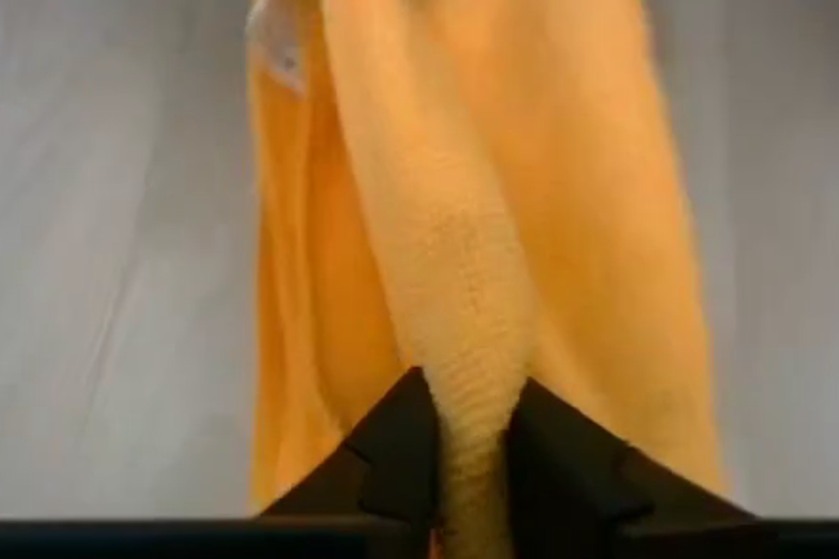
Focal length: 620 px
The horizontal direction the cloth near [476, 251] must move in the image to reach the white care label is left.
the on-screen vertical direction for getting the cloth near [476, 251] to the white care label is up
